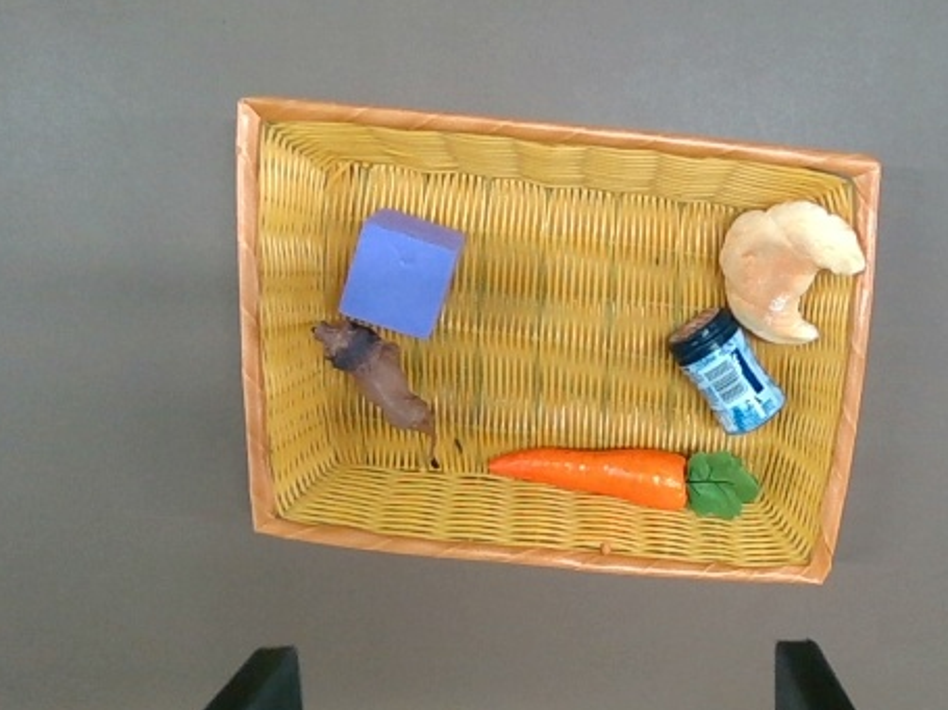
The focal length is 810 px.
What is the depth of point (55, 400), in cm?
58.6
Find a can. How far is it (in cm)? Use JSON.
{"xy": [711, 348], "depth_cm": 52.6}
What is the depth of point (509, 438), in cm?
58.3
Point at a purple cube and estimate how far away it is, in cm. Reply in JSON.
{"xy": [407, 255], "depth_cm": 49.5}
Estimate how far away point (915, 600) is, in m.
0.61
